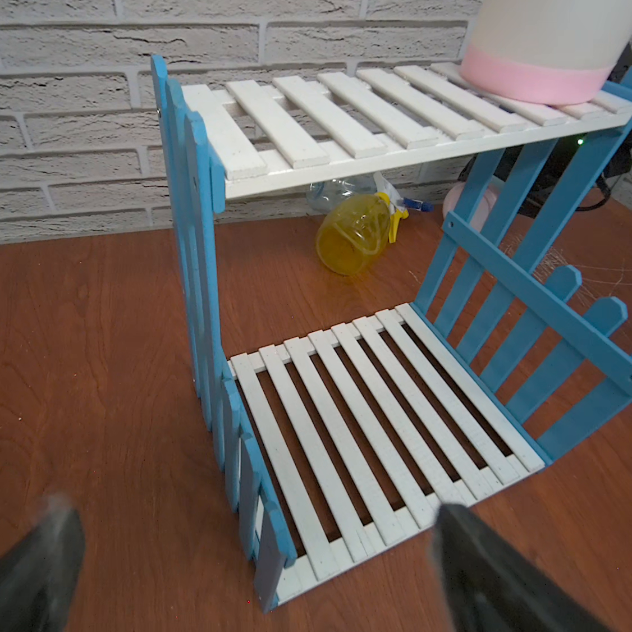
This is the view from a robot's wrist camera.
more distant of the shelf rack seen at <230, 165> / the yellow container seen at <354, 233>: The yellow container
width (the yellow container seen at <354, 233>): 0.12 m
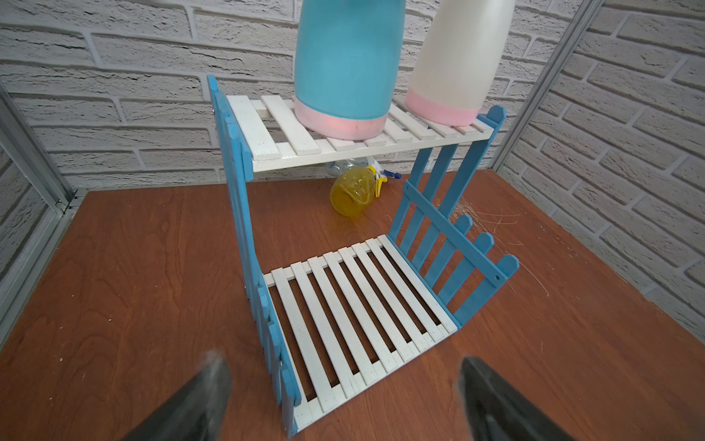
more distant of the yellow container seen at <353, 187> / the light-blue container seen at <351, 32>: The yellow container
